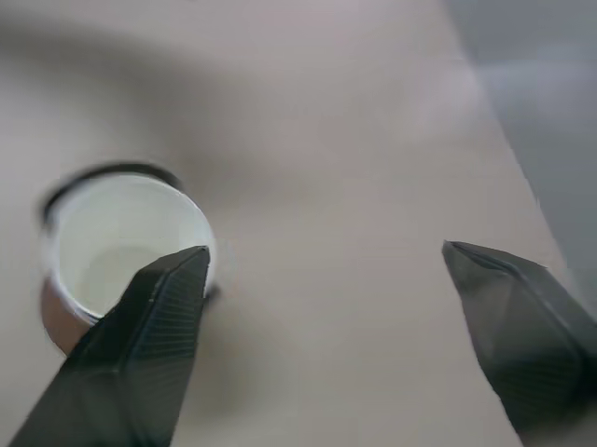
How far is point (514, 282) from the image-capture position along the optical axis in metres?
0.071

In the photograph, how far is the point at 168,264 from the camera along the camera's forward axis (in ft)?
0.261

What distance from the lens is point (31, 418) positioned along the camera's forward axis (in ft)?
0.183

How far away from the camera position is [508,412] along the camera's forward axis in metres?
0.071

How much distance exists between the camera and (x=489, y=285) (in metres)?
0.078

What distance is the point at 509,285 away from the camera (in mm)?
72

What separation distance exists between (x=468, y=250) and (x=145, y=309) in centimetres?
7.6

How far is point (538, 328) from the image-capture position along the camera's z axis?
2.54 inches

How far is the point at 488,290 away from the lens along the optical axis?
7.8cm

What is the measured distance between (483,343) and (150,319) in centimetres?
6.8

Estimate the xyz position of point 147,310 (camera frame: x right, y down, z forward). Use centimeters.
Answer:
(-2.6, 1.6, 6.5)

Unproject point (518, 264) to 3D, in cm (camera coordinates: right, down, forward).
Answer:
(4.6, 0.9, 7.6)

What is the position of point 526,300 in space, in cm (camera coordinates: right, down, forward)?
(4.3, 1.4, 6.7)

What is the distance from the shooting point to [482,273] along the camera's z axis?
0.264 feet
